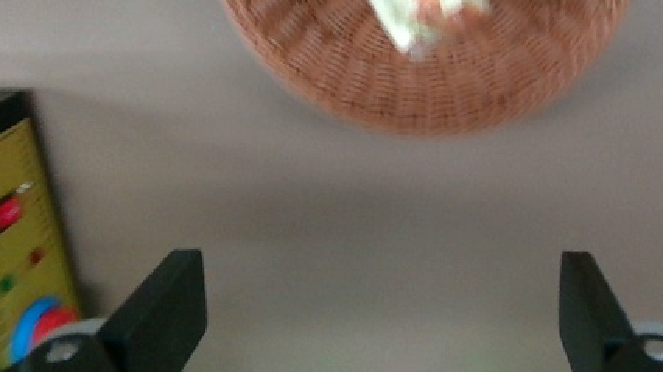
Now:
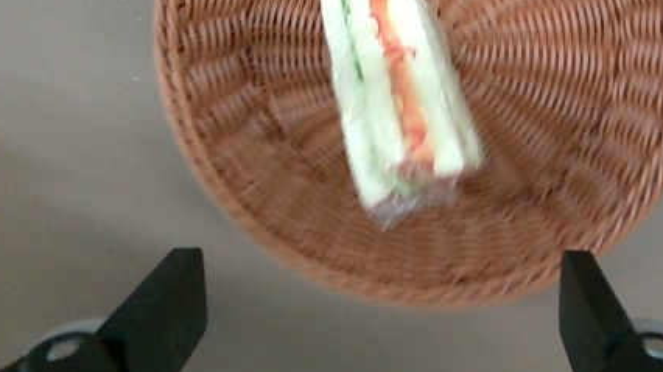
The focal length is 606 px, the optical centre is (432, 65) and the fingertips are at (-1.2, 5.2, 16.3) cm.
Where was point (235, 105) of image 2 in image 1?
[293, 20]
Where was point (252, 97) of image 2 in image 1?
[303, 12]
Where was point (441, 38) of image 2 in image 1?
out of view
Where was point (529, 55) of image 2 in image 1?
out of view
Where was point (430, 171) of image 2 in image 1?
[440, 11]
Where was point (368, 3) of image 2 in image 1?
out of view
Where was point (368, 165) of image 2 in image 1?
[394, 19]
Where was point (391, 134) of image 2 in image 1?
out of view
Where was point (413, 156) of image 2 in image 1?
[424, 4]
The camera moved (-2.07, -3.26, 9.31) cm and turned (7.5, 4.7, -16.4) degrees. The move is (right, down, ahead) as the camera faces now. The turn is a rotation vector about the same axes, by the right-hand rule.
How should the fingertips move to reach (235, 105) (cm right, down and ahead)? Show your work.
Same point in image 1: (293, 20)
Lens distortion: small
With the camera's turn undone = (293, 20) rotated by (-7.5, -4.7, 16.4) degrees = (249, 53)
Parallax in y = 53 - 105 = -52 px
Pixels from centre = 53 - 65 = -12 px
Depth = (focal length · move down - pixels from centre · move ahead) / parallax = (606 · (-3.26) - (-12) · 9.31) / (-52) = (-1975.56 - (-111.72)) / (-52) = -1863.84 / (-52) = 35.8 cm
Right of the camera = (x - centre x) · depth / focal length = (235 - 432) · 35.8 / 606 = -11.6 cm
Down from the camera = (y - centre y) · depth / focal length = (105 - 65) · 35.8 / 606 = 2.4 cm
From the fingertips = (right, down, depth) - fingertips = (-11.6, 2.4, 35.8) - (-1.2, 5.2, 16.3) = (-10.4, -2.8, 19.5) cm
If I closed now, would that point be between the fingertips? no
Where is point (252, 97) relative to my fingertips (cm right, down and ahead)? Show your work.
Same point in image 1: (303, 12)
Lens distortion: small
With the camera's turn undone = (303, 12) rotated by (-7.5, -4.7, 16.4) degrees = (261, 48)
Parallax in y = 48 - 97 = -49 px
Pixels from centre = 48 - 65 = -17 px
Depth = (focal length · move down - pixels from centre · move ahead) / parallax = (606 · (-3.26) - (-17) · 9.31) / (-49) = (-1975.56 - (-158.27)) / (-49) = -1817.29 / (-49) = 37.1 cm
Right of the camera = (x - centre x) · depth / focal length = (252 - 432) · 37.1 / 606 = -11.0 cm
Down from the camera = (y - centre y) · depth / focal length = (97 - 65) · 37.1 / 606 = 2.0 cm
From the fingertips = (right, down, depth) - fingertips = (-11.0, 2.0, 37.1) - (-1.2, 5.2, 16.3) = (-9.8, -3.2, 20.8) cm
If I closed now, would that point be between the fingertips? no
